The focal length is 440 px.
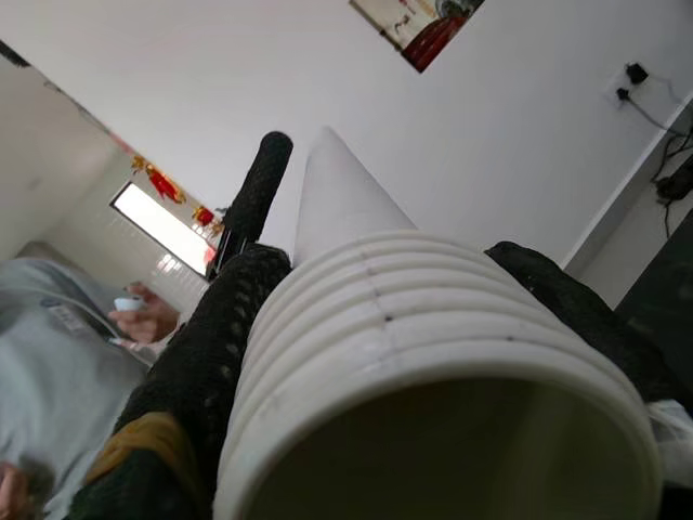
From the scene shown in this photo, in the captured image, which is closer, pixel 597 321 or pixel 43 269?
pixel 597 321

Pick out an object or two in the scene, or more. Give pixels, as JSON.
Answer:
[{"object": "person", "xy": [64, 359]}]

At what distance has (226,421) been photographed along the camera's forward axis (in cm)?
7.0

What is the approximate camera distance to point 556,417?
7.3 centimetres

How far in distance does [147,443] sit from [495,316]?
0.053 meters

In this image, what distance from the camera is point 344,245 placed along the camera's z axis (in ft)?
0.244

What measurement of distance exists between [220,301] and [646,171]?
1.444m

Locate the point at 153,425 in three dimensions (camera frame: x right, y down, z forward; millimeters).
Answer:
(-29, 26, 65)

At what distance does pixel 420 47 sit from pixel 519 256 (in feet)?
3.938

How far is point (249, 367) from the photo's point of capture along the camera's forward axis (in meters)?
0.069

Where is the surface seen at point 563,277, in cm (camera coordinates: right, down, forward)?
(4.2, 0.5, 8.5)

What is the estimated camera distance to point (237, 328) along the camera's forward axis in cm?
7.2

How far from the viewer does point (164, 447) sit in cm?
6.3

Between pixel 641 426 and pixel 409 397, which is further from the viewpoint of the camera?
pixel 409 397

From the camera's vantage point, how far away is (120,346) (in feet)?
2.898

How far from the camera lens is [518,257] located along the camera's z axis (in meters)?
0.094
